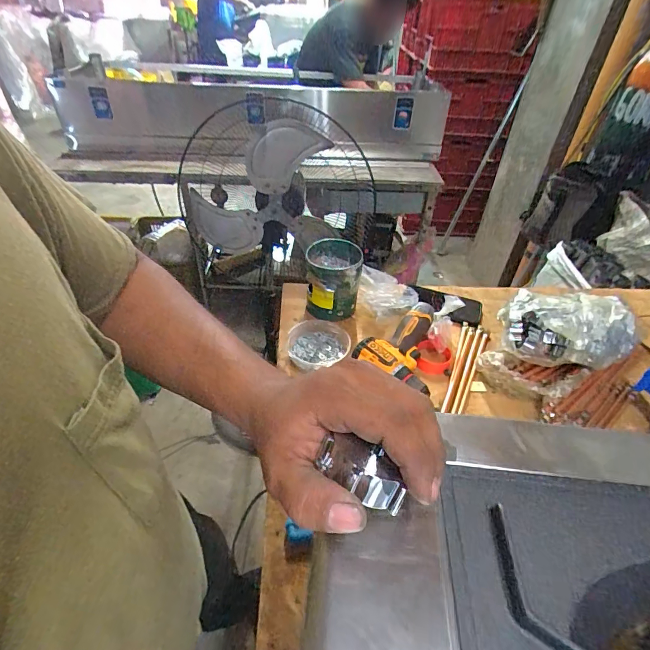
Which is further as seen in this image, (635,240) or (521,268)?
(521,268)

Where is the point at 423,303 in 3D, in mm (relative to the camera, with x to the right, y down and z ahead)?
(192, -42, 773)

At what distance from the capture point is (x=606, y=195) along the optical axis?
133.5cm

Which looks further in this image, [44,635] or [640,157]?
[640,157]

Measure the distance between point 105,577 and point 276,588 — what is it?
276 mm

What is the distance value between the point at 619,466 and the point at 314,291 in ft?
1.965

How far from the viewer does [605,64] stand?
1584mm

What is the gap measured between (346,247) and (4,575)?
70.6 cm

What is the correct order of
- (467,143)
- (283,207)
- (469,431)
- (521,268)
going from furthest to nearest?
(467,143)
(521,268)
(283,207)
(469,431)

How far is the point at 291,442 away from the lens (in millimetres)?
216

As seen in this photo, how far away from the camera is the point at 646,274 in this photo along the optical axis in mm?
1133

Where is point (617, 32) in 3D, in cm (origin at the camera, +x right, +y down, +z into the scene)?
(110.2, -110.2, 148.5)

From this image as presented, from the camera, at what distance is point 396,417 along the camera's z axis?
19.0 centimetres

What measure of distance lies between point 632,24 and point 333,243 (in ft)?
5.221

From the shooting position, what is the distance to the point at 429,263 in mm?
2585

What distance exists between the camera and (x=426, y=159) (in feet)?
5.786

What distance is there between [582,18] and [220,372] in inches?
83.85

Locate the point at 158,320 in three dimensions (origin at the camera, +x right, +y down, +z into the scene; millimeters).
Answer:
(-141, -4, 334)

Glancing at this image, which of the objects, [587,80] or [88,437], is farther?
[587,80]

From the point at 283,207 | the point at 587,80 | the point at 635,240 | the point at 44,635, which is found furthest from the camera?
the point at 587,80

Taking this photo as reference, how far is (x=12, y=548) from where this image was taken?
0.180 meters

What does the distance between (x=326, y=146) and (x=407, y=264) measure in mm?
1082

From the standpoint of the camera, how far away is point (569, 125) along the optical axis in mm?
1650
